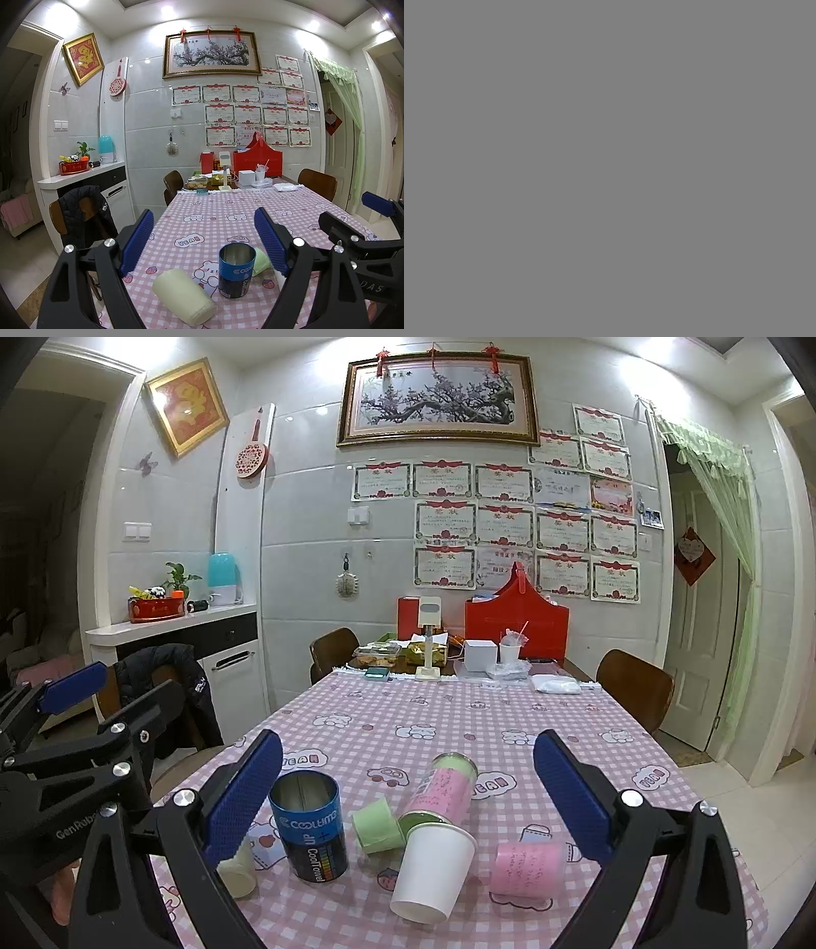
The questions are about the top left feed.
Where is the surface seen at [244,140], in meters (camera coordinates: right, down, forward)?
(0.379, -0.265, 1.370)

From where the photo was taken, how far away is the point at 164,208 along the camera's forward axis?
1532 millimetres

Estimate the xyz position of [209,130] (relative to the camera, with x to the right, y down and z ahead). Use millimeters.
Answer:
(53, -351, 1377)

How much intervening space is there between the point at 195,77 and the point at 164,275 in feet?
4.94

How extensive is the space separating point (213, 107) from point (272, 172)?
76.5 centimetres

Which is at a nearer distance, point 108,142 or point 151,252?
point 151,252

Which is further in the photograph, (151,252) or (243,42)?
(243,42)

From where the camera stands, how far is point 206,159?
1272 mm

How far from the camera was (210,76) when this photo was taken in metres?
1.28

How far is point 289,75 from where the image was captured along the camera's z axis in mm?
1211

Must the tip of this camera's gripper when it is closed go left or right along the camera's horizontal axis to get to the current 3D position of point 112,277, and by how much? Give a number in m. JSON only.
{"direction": "left", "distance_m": 0.041}

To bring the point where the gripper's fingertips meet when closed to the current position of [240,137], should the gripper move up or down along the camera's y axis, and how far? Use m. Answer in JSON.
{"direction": "up", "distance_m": 0.321}

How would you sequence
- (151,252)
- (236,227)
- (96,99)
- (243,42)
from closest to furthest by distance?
1. (151,252)
2. (236,227)
3. (243,42)
4. (96,99)

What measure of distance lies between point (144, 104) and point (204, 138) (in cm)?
69.9

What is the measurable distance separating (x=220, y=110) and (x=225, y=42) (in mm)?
781

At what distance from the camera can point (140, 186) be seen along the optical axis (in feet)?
4.96

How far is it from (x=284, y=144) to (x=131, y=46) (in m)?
2.01

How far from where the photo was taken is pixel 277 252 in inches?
2.96

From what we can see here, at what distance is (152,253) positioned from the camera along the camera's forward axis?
379mm

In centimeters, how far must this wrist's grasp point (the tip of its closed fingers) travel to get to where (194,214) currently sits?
52.0

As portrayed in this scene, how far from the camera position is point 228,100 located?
1.32 m

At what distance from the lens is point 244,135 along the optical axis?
53.67 inches

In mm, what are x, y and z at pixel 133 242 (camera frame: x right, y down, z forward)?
(-42, 44, 80)

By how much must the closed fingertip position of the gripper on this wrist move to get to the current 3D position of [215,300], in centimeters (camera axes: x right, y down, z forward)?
(2.4, 22.7, 9.8)

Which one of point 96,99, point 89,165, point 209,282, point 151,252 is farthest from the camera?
point 96,99

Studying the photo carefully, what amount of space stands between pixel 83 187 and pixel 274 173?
1.41 m

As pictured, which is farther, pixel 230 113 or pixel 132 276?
pixel 230 113
